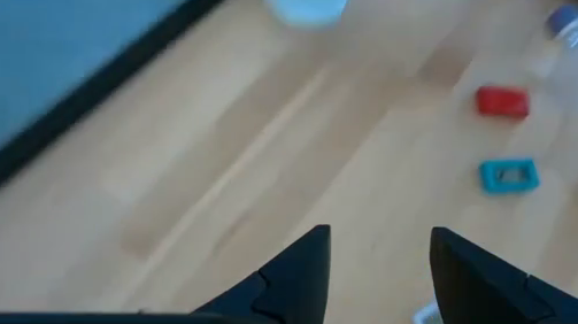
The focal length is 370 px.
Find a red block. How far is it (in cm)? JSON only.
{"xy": [500, 100], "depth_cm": 45.3}
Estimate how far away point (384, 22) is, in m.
0.482
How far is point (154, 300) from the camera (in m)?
0.334
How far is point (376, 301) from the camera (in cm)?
36.6
